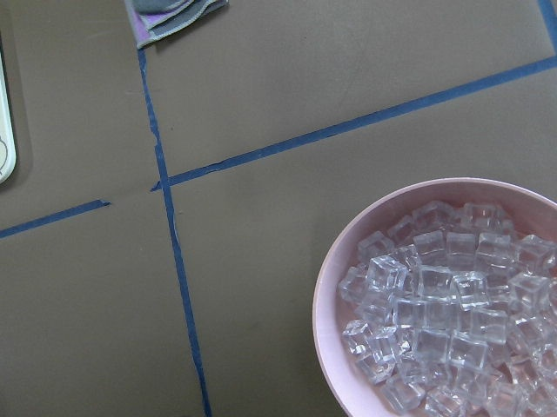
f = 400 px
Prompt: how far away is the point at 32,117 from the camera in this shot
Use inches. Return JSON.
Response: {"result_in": 20.1}

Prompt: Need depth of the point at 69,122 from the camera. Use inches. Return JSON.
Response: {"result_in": 19.5}

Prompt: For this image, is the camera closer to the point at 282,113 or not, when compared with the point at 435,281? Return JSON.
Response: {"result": false}

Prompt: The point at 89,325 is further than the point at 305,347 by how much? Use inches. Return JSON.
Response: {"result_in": 2.8}

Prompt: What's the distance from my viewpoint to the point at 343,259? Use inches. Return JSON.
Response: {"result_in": 12.7}

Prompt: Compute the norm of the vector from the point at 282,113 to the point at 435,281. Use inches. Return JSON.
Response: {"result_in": 8.8}

